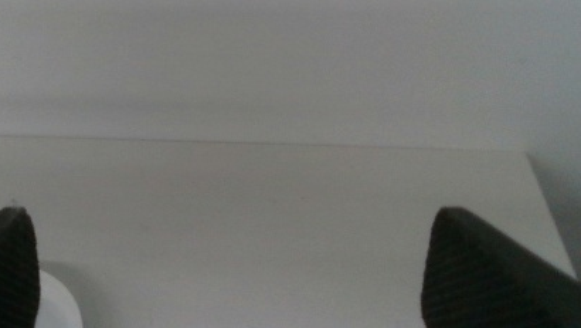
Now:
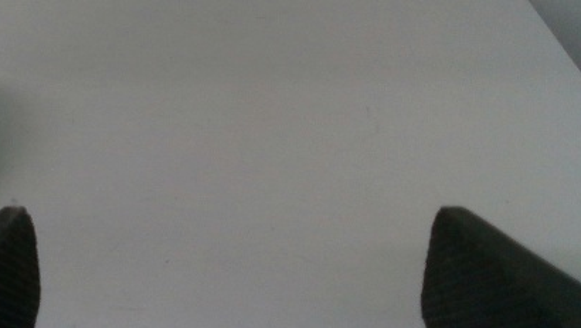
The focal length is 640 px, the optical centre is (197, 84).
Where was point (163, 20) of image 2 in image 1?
[222, 194]
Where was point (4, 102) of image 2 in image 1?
[95, 295]
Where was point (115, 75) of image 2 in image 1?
[184, 264]
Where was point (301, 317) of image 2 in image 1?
out of view
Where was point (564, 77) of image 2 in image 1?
hidden
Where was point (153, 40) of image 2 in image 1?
[214, 220]
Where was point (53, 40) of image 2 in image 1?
[129, 217]
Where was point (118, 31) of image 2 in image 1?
[183, 207]
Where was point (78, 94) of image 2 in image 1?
[154, 287]
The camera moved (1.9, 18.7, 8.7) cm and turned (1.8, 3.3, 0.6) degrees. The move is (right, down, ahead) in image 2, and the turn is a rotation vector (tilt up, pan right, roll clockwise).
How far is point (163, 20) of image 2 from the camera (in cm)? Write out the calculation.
Same point in image 1: (222, 194)
Lens distortion: small
Without the rotation = (222, 194) rotated by (-1.8, -3.3, -0.6) degrees = (186, 215)
Disparity in y = 215 - 20 = 195 px
Pixels from centre = 215 - 84 = 131 px
Depth = (focal length * move down - pixels from centre * move ahead) / disparity = (640 * 18.7 - 131 * 8.7) / 195 = (11968 - 1139.7) / 195 = 10828.3 / 195 = 55.5 cm
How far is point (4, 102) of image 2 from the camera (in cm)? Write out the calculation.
Same point in image 1: (95, 295)
Lens distortion: small
Without the rotation = (95, 295) rotated by (-1.8, -3.3, -0.6) degrees = (58, 321)
Disparity in y = 321 - 102 = 219 px
Pixels from centre = 321 - 84 = 237 px
Depth = (focal length * move down - pixels from centre * move ahead) / disparity = (640 * 18.7 - 237 * 8.7) / 219 = (11968 - 2061.9) / 219 = 9906.1 / 219 = 45.2 cm
